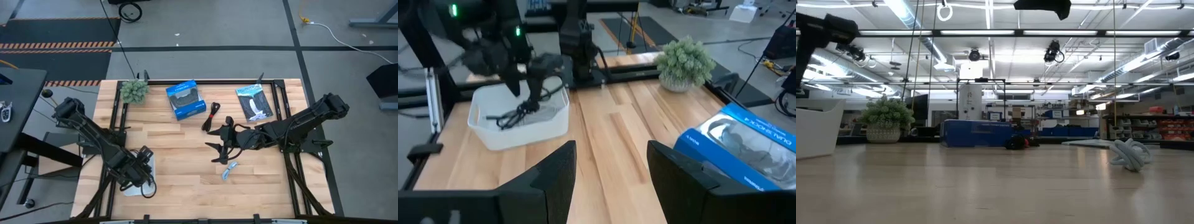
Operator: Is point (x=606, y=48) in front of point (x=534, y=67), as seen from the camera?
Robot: Nope.
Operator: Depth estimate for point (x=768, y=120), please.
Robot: 68.2 inches.
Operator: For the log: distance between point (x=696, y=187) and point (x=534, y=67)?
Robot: 12.7 inches.
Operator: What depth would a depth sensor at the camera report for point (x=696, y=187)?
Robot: 2.5 inches.
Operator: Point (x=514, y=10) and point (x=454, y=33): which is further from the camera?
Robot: Point (x=514, y=10).
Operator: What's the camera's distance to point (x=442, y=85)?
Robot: 19.8 inches.
